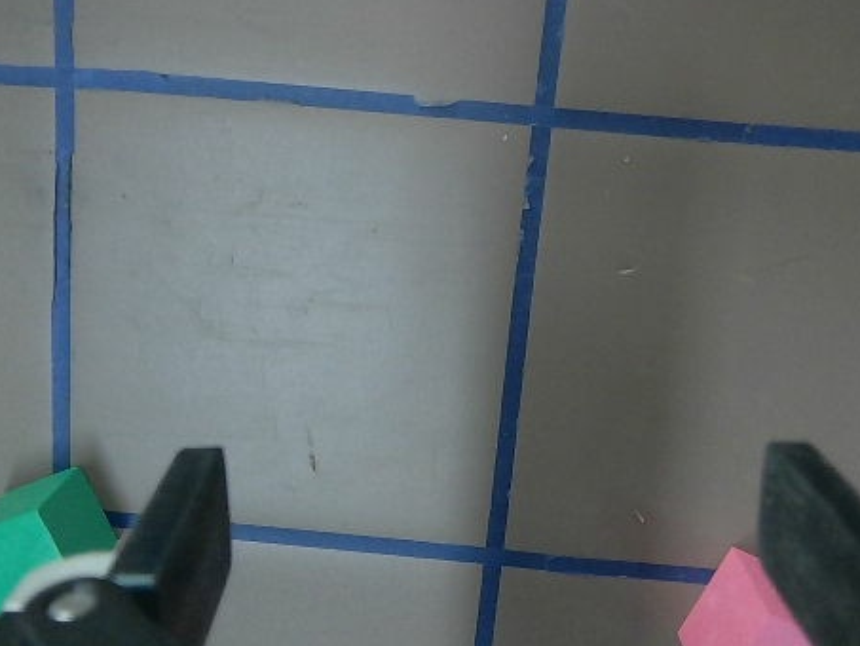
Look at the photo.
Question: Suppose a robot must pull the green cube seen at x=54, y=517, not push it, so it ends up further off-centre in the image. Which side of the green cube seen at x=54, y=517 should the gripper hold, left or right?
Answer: left

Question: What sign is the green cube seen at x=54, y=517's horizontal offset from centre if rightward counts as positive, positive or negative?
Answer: negative

